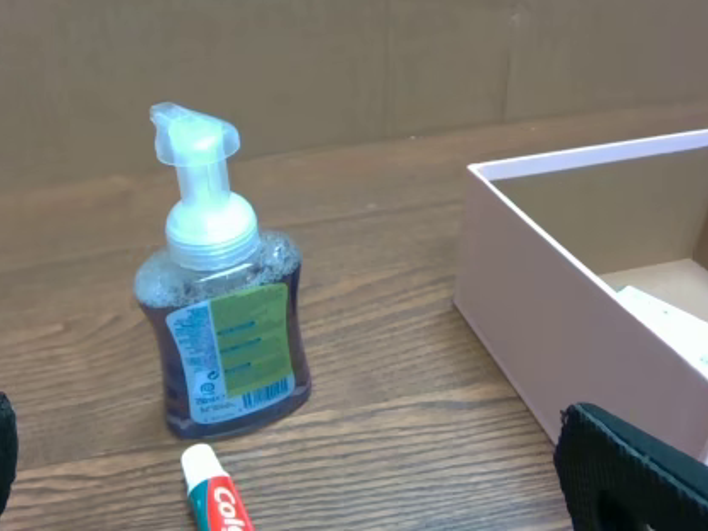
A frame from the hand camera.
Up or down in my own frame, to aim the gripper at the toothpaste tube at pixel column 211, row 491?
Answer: down
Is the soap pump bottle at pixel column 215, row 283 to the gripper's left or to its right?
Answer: left
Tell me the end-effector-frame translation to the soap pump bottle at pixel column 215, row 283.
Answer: left: 3.4cm / down: 6.2cm / forward: 14.4cm
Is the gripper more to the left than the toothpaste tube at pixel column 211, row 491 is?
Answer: no
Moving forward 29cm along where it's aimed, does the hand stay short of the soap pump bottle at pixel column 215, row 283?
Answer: no
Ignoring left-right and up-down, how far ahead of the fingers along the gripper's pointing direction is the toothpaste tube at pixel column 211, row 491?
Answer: approx. 9.9cm
